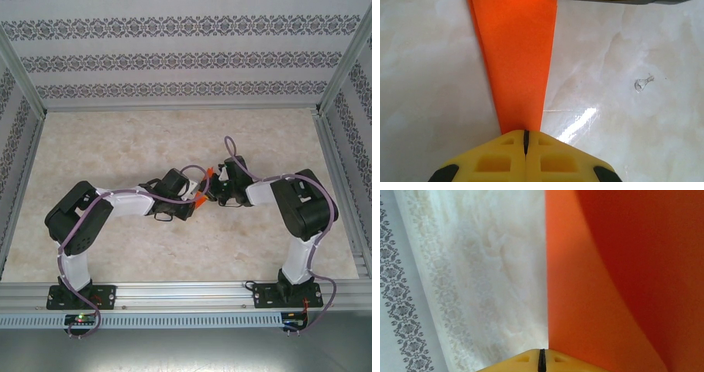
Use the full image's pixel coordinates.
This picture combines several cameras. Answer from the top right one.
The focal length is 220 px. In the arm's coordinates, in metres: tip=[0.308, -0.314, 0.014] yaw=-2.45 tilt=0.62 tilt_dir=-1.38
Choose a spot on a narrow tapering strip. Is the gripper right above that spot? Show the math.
Narrow tapering strip: at (517, 51)
Going straight down, the gripper lands at: (524, 141)
Gap right in the image: about -0.004 m
Gap up in the image: about 0.039 m
Image right, in the arm's axes = (cos(yaw), sin(yaw)) = (cos(-2.45), sin(-2.45)) = (-0.770, -0.638)
Image up, in the arm's axes = (-sin(yaw), cos(yaw)) = (0.638, -0.770)
Move = gap right * image right + gap up * image up = -0.004 * (-0.770, -0.638) + 0.039 * (0.638, -0.770) = (0.028, -0.027) m
Target = tip + move = (0.308, -0.314) + (0.028, -0.027) = (0.336, -0.341) m
Length of the move = sqrt(0.028^2 + (-0.027)^2) = 0.039 m
Lined up (within 0.02 m)? 0.039 >= 0.02, so no
